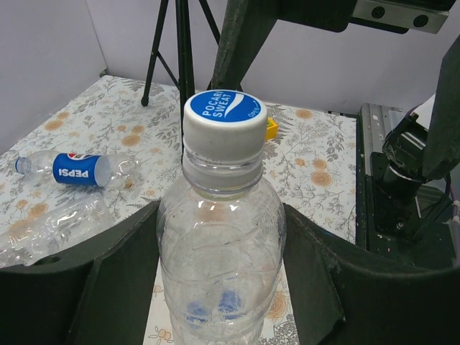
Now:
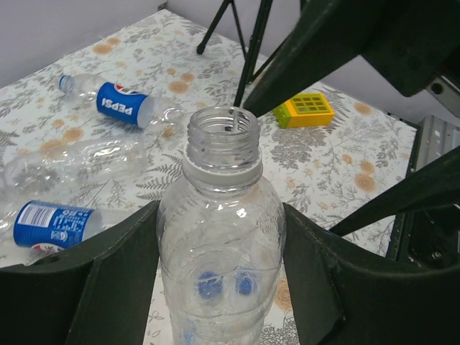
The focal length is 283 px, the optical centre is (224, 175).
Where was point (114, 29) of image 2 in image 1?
[62, 104]
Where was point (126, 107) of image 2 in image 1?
[81, 171]
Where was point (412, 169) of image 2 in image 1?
[362, 155]
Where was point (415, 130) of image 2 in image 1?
[354, 120]
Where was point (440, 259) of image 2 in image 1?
[404, 227]
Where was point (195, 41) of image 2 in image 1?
[138, 95]
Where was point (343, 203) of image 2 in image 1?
[305, 202]
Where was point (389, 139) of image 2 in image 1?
[334, 133]
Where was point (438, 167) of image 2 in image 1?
moved
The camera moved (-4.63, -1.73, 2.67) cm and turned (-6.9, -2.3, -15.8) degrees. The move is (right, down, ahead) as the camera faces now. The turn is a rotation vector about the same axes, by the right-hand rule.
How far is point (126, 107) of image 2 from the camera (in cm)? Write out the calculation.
Match in image 1: (81, 171)
Lens distortion: small
With the camera's turn undone = (81, 171) rotated by (6.9, 2.3, 15.8) degrees = (104, 100)
Disparity in x = 104 − 126 = -22 px
Pixels from centre = 104 − 224 = -120 px
Depth = (focal length × move right − pixels from centre × move ahead) / disparity = (283 × (-4.63) − (-120) × 2.67) / (-22) = (-1310.29 − (-320.4)) / (-22) = -989.89 / (-22) = 45.0 cm
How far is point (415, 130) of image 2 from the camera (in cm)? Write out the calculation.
Match in image 1: (354, 120)
Lens distortion: small
With the camera's turn undone = (354, 120) rotated by (6.9, 2.3, 15.8) degrees = (387, 124)
Disparity in x = 387 − 415 = -28 px
Pixels from centre = 387 − 224 = 163 px
Depth = (focal length × move right − pixels from centre × move ahead) / disparity = (283 × (-4.63) − 163 × 2.67) / (-28) = (-1310.29 − 435.21) / (-28) = -1745.5 / (-28) = 62.3 cm
